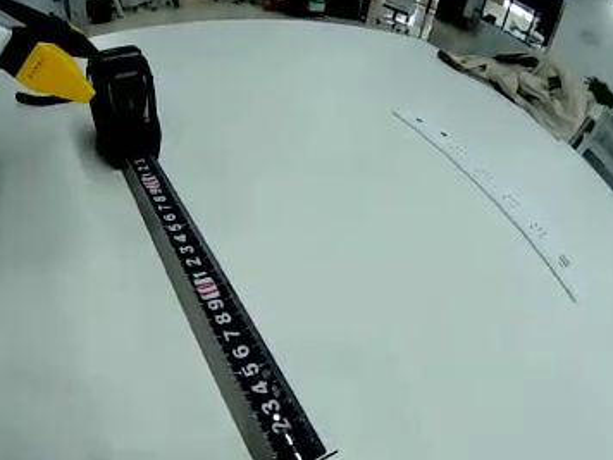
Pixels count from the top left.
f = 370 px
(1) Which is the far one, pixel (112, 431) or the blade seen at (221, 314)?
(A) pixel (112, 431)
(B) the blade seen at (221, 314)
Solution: B
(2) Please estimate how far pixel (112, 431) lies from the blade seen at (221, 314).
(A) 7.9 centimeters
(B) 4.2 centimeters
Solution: A
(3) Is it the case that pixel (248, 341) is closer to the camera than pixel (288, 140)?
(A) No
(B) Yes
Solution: B
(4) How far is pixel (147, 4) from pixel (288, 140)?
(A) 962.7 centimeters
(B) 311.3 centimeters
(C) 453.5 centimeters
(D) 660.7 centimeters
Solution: C
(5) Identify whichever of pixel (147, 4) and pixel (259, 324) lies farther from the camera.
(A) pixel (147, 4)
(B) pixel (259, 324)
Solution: A
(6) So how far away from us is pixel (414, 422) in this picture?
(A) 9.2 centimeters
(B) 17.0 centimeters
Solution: B
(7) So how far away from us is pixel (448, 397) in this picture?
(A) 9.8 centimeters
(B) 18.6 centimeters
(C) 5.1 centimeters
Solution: B
